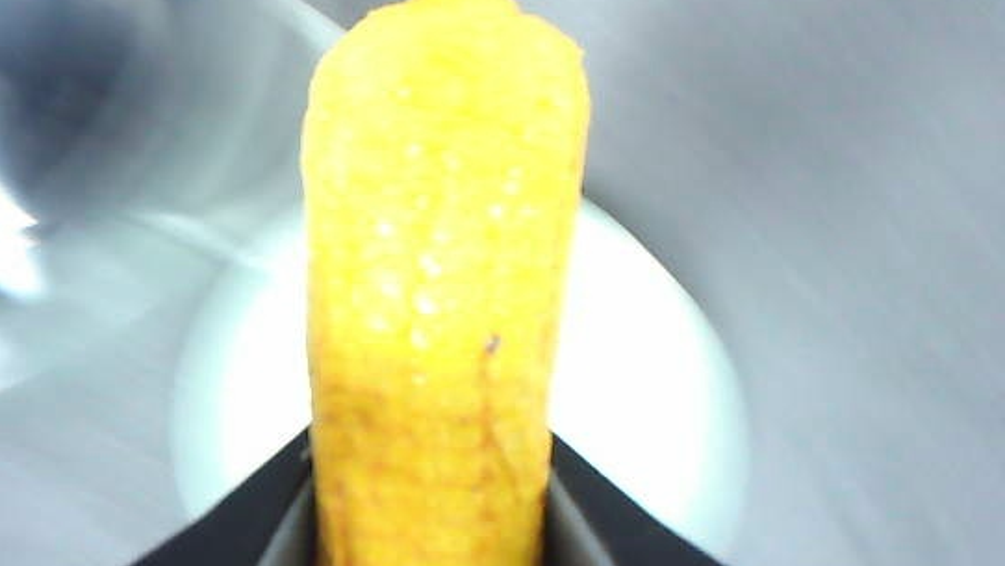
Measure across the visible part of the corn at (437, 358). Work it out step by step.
True size ≈ 3.0 cm
Opposite edges: (308, 351), (552, 366)
Size in the image = √((552 − 308)² + (366 − 351)²) = 244 px
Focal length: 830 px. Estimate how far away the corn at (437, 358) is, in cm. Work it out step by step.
Depth = focal length × true size / size in the image = 830 × 3.0 / 244 = 10.2 cm
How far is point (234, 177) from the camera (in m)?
0.332
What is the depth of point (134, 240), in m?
0.330
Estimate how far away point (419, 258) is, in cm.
9.4
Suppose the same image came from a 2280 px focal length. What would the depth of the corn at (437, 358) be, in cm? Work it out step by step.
Depth = focal length × true size / size in the image = 2280 × 3.0 / 244 = 28.0 cm
